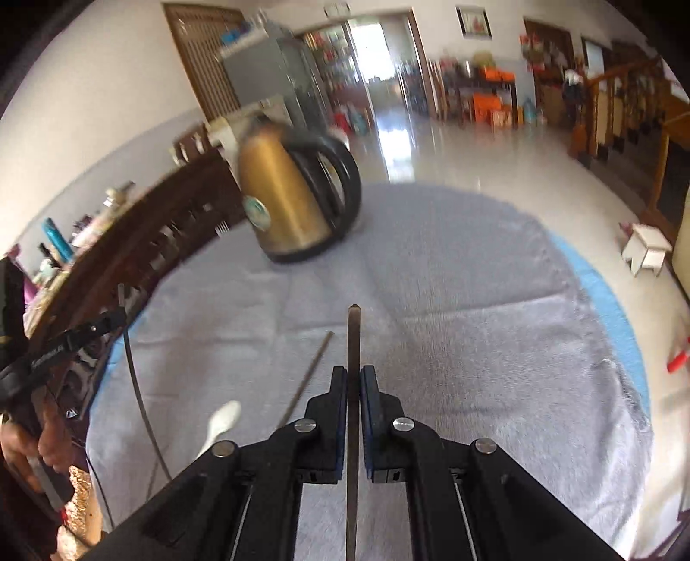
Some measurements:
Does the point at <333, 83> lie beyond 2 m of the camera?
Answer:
yes
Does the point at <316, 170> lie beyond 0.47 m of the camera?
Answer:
no
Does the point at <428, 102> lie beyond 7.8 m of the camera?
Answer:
no
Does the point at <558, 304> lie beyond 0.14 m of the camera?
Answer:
yes
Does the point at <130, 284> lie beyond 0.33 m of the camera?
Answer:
yes
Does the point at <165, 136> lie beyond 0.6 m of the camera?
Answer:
yes
